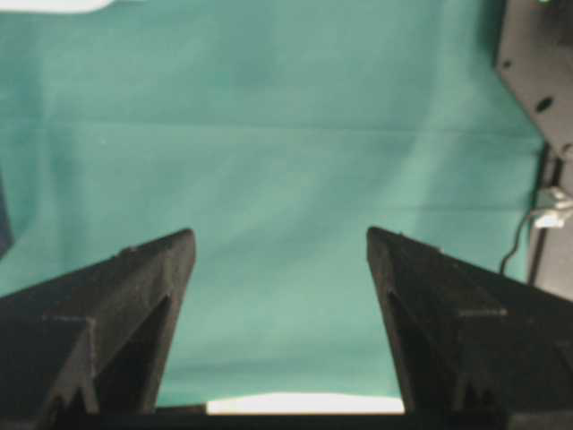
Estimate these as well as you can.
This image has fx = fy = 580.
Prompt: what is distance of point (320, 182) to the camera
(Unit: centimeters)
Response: 42

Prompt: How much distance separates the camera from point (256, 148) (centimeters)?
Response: 41

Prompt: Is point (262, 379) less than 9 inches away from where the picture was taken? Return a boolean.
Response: false

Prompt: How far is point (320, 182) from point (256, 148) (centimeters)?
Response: 5

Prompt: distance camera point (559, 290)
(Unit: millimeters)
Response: 454

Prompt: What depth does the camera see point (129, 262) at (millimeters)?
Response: 122

